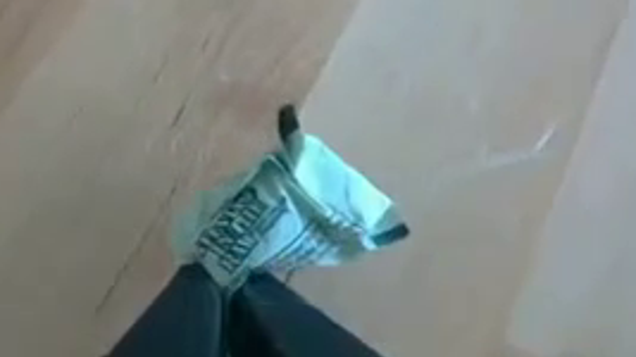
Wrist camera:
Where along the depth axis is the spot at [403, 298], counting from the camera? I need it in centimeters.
In this image, the depth of the spot at [403, 298] is roughly 13.1 centimeters.
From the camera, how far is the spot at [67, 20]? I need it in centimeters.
Along the camera's viewing axis, the spot at [67, 20] is 13.5 centimeters out.
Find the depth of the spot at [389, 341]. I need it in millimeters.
The estimated depth of the spot at [389, 341] from the camera is 128 millimeters.
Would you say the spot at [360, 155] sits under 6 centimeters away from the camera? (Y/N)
N
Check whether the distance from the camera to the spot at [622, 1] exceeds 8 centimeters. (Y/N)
Y
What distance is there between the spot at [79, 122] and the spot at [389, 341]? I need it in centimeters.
The straight-line distance between the spot at [79, 122] and the spot at [389, 341] is 6.2 centimeters.
